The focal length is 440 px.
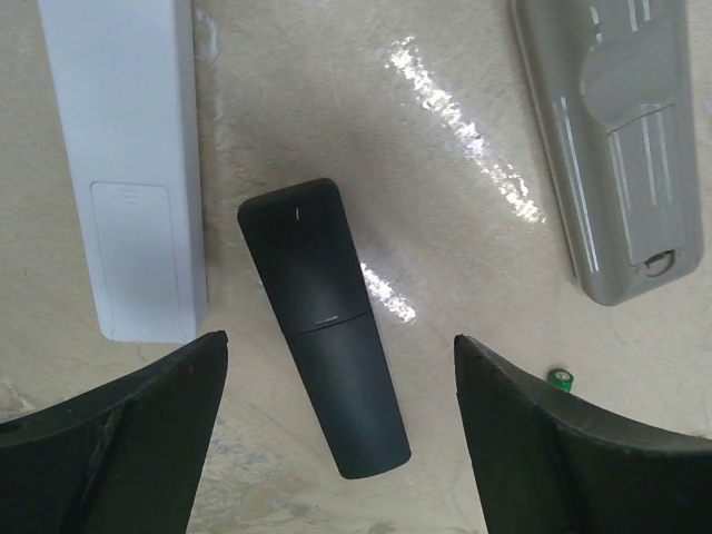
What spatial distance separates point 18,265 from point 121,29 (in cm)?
10.4

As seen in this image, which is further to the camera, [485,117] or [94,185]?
[485,117]

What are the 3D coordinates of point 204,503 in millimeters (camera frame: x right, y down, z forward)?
(-87, 127, 235)

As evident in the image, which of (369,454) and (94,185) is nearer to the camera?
(94,185)

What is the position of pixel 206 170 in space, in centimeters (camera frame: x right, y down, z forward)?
(-5.7, -3.6, 15.7)

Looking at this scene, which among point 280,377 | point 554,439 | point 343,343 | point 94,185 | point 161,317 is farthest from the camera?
point 280,377

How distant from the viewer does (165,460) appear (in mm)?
99

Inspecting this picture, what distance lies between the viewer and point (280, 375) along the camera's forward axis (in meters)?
0.201

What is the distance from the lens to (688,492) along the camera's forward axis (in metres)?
0.046

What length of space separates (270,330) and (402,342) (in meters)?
0.059

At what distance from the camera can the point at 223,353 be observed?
0.460 feet

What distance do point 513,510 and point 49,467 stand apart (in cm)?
8.5

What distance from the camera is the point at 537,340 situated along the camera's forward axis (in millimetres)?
207

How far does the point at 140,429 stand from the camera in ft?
0.290

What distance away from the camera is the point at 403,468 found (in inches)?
9.37

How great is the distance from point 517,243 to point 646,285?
0.174 ft

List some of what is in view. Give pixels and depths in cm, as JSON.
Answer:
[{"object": "black remote", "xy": [324, 335], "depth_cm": 17.6}]

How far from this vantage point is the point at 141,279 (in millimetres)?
151
